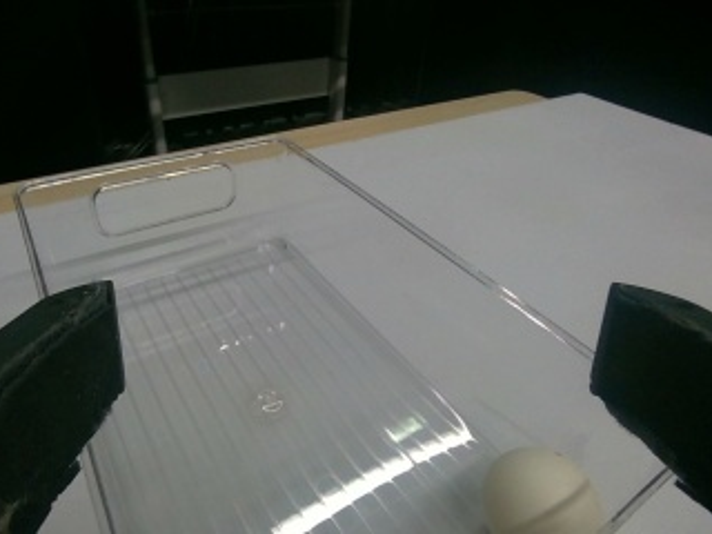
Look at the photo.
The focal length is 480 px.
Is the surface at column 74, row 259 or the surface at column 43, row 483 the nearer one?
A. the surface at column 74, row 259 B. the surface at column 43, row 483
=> B
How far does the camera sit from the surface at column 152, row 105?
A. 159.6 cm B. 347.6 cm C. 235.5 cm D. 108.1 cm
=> A
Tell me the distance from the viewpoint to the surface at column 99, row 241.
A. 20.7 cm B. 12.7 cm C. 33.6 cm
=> C
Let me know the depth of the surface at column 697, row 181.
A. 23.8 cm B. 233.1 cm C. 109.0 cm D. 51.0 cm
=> D
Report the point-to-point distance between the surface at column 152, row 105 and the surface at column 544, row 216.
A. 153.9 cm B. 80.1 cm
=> A
